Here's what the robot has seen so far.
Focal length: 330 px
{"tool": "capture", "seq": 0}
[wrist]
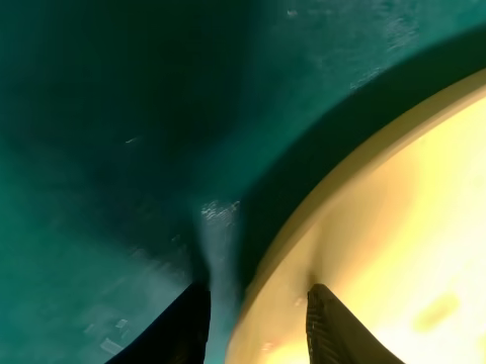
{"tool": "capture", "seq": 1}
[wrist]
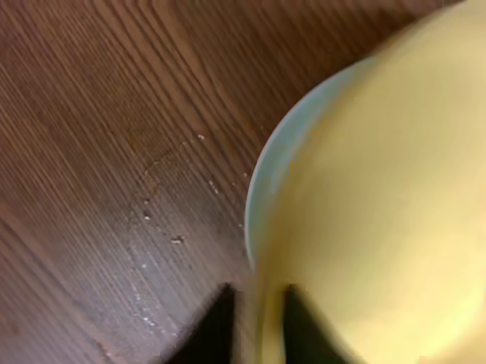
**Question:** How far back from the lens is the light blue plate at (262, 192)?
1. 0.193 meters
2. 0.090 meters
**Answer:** 1

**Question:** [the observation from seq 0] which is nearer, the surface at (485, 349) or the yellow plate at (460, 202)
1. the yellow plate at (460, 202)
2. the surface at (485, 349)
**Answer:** 1

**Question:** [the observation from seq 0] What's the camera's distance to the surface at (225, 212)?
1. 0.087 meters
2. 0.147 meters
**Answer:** 1

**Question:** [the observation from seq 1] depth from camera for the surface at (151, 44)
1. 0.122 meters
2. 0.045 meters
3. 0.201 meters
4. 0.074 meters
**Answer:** 3

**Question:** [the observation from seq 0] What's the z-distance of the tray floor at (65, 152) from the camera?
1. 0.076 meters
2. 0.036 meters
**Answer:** 1

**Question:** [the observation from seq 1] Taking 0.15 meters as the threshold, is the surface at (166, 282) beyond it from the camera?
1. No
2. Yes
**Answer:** 2

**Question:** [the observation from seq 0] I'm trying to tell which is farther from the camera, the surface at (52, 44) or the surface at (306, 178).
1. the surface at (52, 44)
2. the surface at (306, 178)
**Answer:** 2

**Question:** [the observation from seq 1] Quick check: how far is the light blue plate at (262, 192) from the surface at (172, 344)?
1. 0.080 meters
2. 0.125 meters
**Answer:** 2

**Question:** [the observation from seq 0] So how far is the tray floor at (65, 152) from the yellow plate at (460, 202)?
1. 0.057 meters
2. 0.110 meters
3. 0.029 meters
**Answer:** 2

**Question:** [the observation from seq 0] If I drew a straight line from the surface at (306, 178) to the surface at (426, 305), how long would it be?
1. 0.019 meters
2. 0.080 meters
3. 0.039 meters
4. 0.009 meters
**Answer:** 2

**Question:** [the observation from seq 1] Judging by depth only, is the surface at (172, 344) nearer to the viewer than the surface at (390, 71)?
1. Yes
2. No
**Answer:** 2

